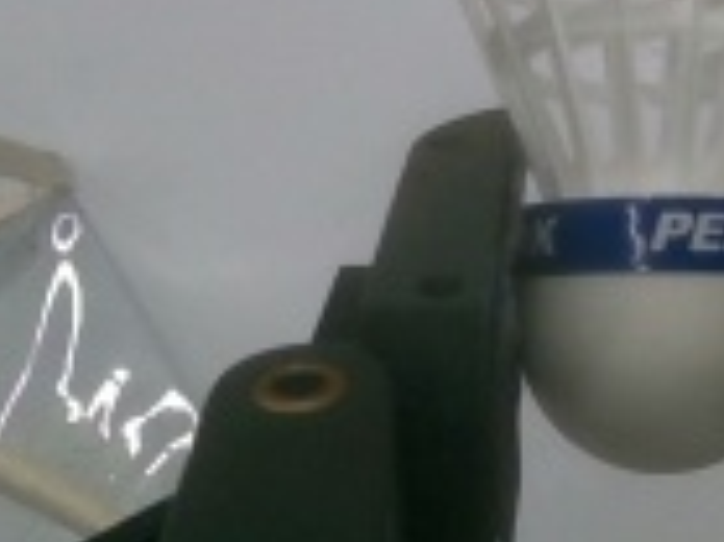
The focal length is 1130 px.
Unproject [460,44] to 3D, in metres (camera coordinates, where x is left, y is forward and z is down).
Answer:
(-0.033, 0.373, -0.076)

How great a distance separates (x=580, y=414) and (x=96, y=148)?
0.927ft

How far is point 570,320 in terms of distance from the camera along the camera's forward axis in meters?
0.089

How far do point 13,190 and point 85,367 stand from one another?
2.17 inches

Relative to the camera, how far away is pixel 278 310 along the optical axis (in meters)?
0.344

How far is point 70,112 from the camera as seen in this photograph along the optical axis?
1.166ft

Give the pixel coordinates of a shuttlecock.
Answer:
(653,7)

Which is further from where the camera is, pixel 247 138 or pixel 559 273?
pixel 247 138

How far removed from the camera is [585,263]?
88 millimetres

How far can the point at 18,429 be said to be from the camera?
32.8 cm

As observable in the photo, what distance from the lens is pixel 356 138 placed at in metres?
0.360

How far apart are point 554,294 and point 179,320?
26.0cm

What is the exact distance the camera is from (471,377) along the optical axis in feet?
0.253

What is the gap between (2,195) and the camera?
1.115 feet

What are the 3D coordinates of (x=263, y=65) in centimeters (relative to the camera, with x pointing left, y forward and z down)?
(3.1, 36.4, -6.6)
